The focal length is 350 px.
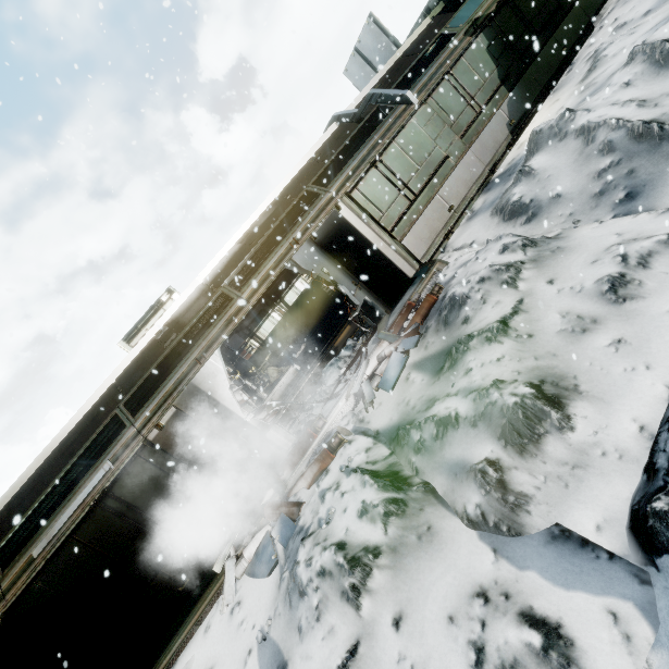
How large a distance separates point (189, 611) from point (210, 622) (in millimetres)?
800

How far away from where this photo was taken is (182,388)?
295 inches

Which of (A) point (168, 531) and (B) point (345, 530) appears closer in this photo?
(B) point (345, 530)

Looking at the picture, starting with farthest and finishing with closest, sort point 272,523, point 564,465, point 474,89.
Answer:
point 474,89 > point 272,523 > point 564,465

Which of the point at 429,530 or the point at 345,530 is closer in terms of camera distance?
the point at 429,530

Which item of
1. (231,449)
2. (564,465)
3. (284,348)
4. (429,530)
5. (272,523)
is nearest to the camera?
(564,465)

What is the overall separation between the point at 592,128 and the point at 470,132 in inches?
148

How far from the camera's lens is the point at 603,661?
2669 millimetres

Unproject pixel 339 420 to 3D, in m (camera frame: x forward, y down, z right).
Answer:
(7.42, 1.82, 0.11)

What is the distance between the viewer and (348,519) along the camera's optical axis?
181 inches

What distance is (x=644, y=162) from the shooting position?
18.7 feet

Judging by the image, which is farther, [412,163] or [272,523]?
[412,163]

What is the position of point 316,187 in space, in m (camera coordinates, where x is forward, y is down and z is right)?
(9.31, -3.94, -0.50)

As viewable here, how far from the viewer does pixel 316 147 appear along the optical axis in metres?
11.7

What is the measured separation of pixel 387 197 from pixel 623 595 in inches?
328

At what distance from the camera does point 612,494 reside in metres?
3.41

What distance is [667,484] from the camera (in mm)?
2953

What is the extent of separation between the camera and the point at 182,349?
12.4 m

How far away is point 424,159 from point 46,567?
12158 mm

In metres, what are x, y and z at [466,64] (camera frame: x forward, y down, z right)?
(9.87, -7.66, 3.73)

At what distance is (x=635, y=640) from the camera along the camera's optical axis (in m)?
2.64

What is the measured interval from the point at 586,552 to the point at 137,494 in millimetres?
7293

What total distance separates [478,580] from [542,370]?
8.25 ft
